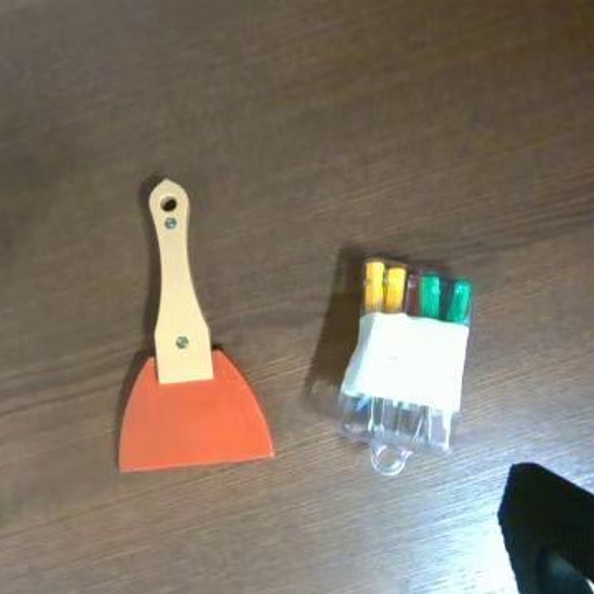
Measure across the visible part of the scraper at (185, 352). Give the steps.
Actual size: about 18.2 cm
Opposite edges: (167, 180), (197, 464)
Size in pixels = sqrt((197 - 167)^2 + (464 - 180)^2) = 286 px
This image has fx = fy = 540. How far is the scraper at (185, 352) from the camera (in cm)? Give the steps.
Depth = focal length * actual size / size in pixels = 540 * 18.2 / 286 = 34.4 cm
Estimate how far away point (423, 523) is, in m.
0.334
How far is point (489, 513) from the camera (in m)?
0.334
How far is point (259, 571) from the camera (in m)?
0.334
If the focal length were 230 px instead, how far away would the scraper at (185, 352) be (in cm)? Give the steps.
Depth = focal length * actual size / size in pixels = 230 * 18.2 / 286 = 14.6 cm
